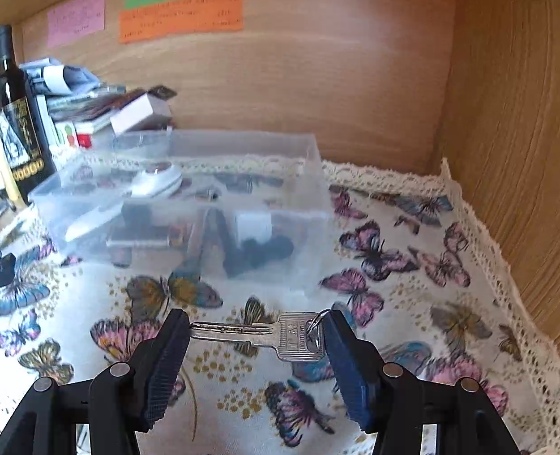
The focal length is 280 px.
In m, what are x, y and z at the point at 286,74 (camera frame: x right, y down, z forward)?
(0.013, -0.224, 0.361)

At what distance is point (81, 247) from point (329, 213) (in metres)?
0.212

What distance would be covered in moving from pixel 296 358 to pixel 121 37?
19.59 inches

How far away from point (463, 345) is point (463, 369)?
20mm

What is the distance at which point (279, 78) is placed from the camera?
0.365 metres

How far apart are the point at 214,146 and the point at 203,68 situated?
0.497 feet

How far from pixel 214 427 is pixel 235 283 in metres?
0.111

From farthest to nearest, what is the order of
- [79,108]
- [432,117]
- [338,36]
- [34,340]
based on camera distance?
[432,117] → [338,36] → [79,108] → [34,340]

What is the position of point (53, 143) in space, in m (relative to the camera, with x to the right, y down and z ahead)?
(-0.333, -0.135, 0.297)

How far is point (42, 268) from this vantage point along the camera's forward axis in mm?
192

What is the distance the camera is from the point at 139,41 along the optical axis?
12.79 inches

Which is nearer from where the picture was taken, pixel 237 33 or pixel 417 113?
pixel 237 33

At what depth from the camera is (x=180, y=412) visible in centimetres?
12.5

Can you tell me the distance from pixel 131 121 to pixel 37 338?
309 mm

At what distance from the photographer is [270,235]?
0.593ft

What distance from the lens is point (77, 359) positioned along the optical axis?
0.446 feet

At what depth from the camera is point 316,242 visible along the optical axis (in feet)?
0.595

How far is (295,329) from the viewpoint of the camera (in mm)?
113

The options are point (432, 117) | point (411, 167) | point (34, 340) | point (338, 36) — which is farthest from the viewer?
point (411, 167)

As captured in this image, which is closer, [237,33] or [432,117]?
[237,33]

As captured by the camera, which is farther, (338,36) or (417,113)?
(417,113)

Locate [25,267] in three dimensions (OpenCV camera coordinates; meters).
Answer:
(-0.257, 0.034, 0.189)

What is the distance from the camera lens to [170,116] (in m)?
0.391
